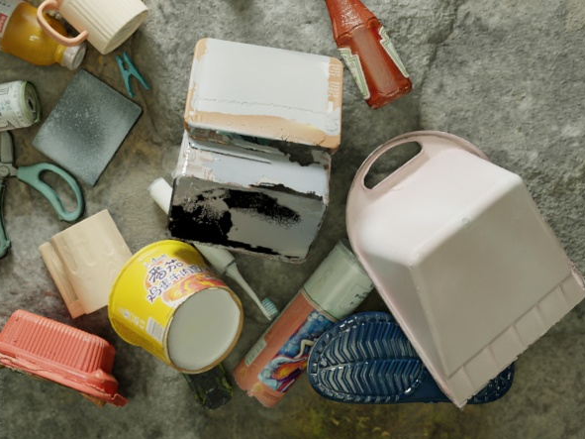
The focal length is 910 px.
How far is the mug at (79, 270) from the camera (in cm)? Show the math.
Edges: (66, 228), (106, 306)
Physical span across the view ≈ 10.9 cm
Span in the image = √((106 - 66)² + (306 - 228)²) = 88 px
Depth = focal length · physical span / span in the image = 910 · 10.9 / 88 = 112.7 cm
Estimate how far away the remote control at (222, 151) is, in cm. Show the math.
Edges: (178, 156), (285, 156)
Physical span across the view ≈ 13.2 cm
Span in the image = 285 - 178 = 107 px
Depth = focal length · physical span / span in the image = 910 · 13.2 / 107 = 112.3 cm
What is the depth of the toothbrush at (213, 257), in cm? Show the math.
Edges: (151, 181), (273, 319)
Physical span across the view ≈ 22.5 cm
Span in the image = √((273 - 151)² + (319 - 181)²) = 184 px
Depth = focal length · physical span / span in the image = 910 · 22.5 / 184 = 111.3 cm
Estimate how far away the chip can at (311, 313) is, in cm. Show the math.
Edges: (358, 261), (248, 395)
Physical span across the view ≈ 21.0 cm
Span in the image = √((358 - 248)² + (395 - 261)²) = 173 px
Depth = focal length · physical span / span in the image = 910 · 21.0 / 173 = 110.5 cm
